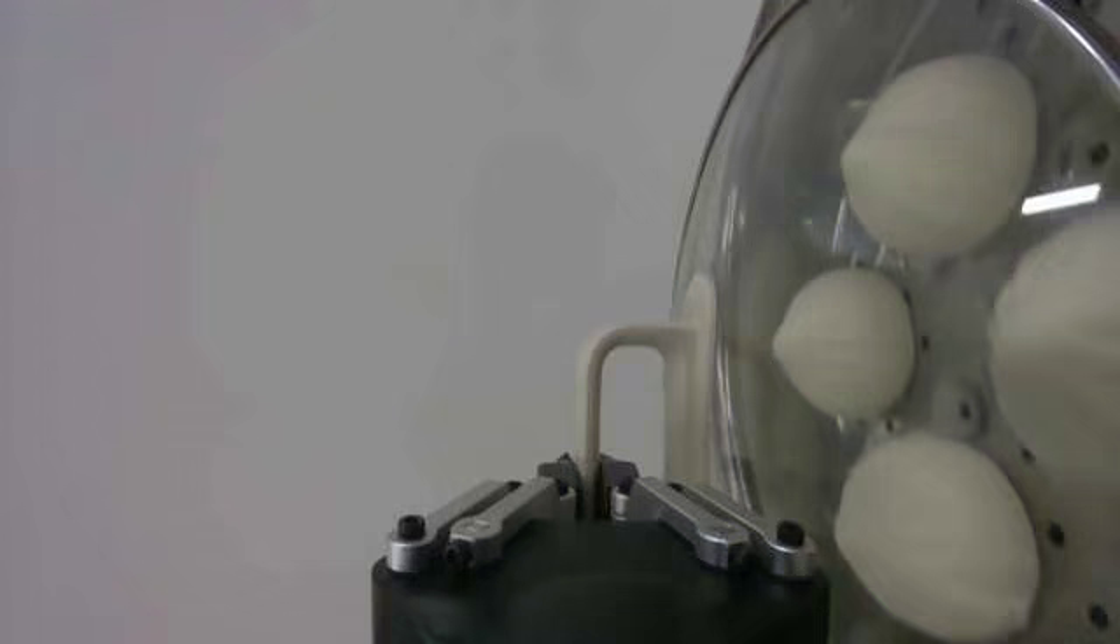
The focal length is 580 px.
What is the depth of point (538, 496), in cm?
18.4
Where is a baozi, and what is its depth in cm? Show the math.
Location: (849, 342)
Edge pixels: (817, 408), (883, 276)
Size in the image = sqrt((883 - 817)^2 + (408 - 276)^2) = 148 px
True size: about 7.1 cm
Depth = focal length * true size / size in the image = 580 * 7.1 / 148 = 27.8 cm
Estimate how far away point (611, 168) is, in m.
0.506
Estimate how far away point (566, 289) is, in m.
0.507
